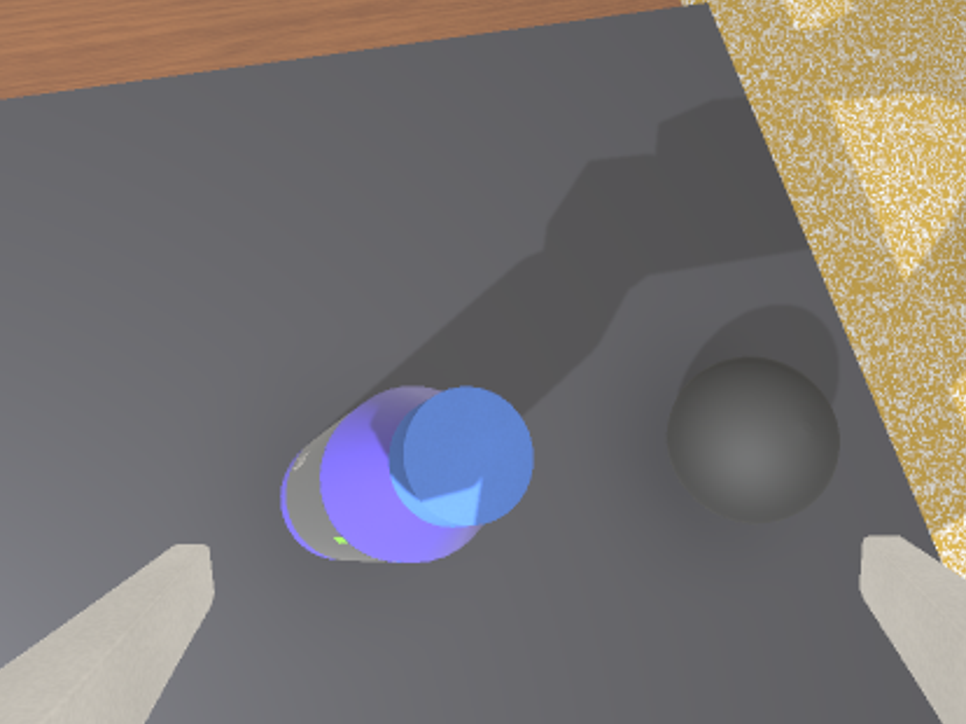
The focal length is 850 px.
**Question:** sideways + vertical offset from gripper axis to the bottle at pixel (425, 463)
**Answer:** 2.2cm left; 0.1cm up

**Question:** Would the bottle at pixel (425, 463) remain out ahead of the end effector after it moves 8cm forward? Write 1 for yes and 0 for no.
**Answer:** 0

**Question:** How far is point (45, 241) displaced sideways from the gripper fingers?
**Answer:** 16.9cm left

**Question:** What depth does the camera see point (45, 241) at?
**Answer:** 29.8cm

**Question:** What's the forward offset of point (752, 286) from the fingertips along the tool axis?
**Answer:** 27.3cm

**Question:** From the end effector's own viewpoint, up or down to point at point (45, 241)?
**Answer:** up

**Question:** How far do the fingertips need to slide left or right to match up with point (752, 286)?
**Answer:** 10.9cm right

